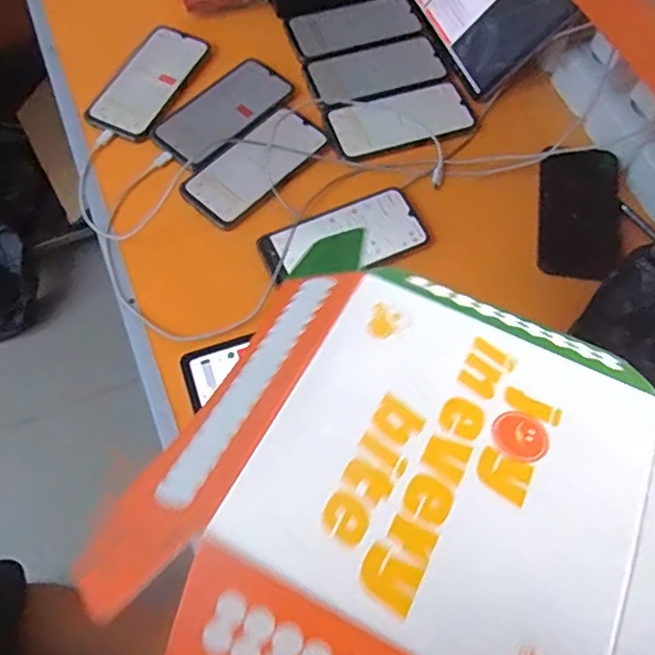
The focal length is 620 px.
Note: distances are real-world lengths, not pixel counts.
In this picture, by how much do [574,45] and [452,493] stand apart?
701 mm

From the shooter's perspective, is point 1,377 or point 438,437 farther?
point 1,377

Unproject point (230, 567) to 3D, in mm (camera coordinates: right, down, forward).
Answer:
(-26, 65, 167)

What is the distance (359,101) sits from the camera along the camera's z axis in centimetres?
72.7

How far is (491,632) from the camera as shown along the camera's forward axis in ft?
0.53

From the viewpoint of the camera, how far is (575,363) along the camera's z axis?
21.3cm

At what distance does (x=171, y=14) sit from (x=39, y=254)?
30.59 inches

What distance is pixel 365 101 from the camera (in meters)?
0.73

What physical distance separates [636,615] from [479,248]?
50.4 centimetres

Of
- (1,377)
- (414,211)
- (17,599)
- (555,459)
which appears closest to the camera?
(555,459)

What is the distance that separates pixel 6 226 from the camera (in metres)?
1.45

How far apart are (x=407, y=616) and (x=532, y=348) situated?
0.10 meters

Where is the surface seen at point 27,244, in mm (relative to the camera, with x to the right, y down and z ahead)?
(-720, -200, 1471)

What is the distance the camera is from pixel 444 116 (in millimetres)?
722

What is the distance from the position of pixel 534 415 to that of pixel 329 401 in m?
0.07

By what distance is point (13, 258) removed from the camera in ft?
4.82

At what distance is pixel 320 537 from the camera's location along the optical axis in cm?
17.0

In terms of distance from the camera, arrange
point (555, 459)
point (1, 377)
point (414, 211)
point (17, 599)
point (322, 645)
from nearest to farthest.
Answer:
point (322, 645) → point (555, 459) → point (17, 599) → point (414, 211) → point (1, 377)

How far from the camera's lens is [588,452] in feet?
0.62

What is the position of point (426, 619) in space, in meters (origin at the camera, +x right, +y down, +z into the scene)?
(0.026, 0.075, 0.162)

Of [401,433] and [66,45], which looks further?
[66,45]

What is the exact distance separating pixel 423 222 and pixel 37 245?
114.3 cm
